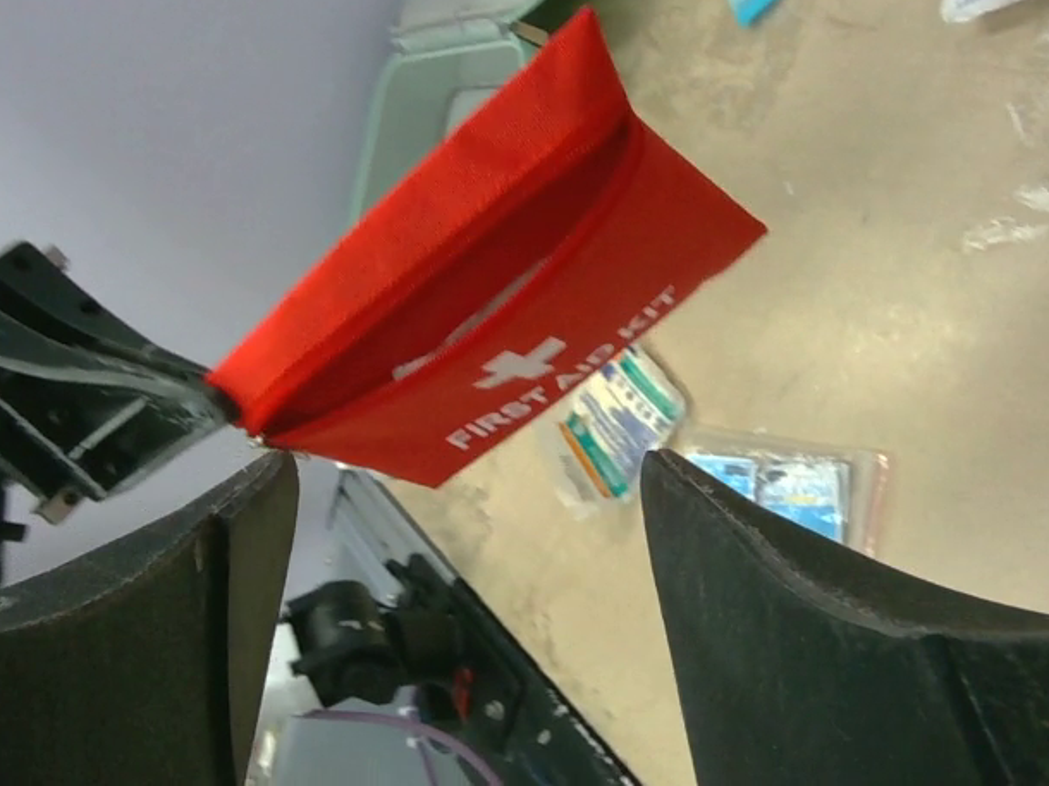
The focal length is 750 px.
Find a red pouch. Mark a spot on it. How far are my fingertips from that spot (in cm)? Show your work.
Where the fingertips would meet: pixel (468, 461), depth: about 15.0 cm
Red pouch: pixel (551, 231), depth: about 22.3 cm
Forward = object depth - fingertip depth = 22.3 - 15.0 = 7.3 cm
Right of the fingertips: about 2.4 cm
Down from the fingertips: about -6.1 cm
Total distance = sqrt(forward^2 + right^2 + down^2) = sqrt(7.3^2 + 2.4^2 + (-6.1)^2) = 9.8 cm
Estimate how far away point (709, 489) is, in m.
0.115
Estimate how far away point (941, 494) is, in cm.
34.4
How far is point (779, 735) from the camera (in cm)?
8.3
